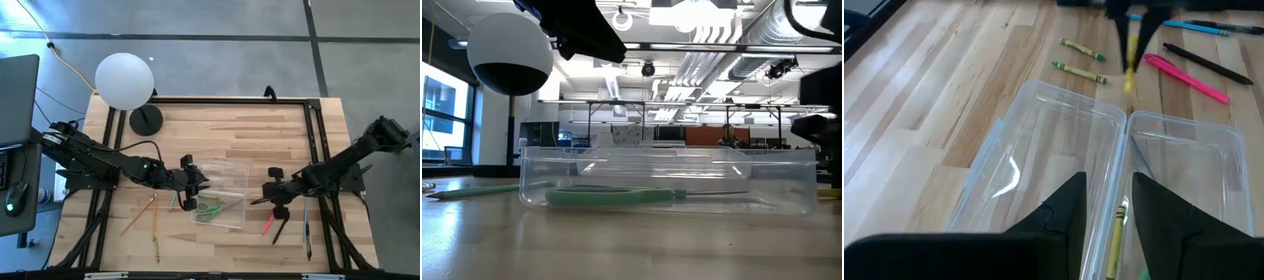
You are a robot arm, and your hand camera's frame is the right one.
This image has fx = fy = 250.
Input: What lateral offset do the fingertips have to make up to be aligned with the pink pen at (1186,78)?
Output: Right by 5.3 inches
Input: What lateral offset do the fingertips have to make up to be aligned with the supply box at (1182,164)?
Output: Right by 4.1 inches
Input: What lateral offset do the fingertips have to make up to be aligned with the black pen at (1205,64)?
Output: Right by 6.9 inches
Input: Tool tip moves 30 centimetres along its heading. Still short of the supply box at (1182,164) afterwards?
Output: No
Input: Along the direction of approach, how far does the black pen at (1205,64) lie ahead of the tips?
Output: About 13.0 inches
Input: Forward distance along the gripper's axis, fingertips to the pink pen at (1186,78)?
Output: About 11.8 inches
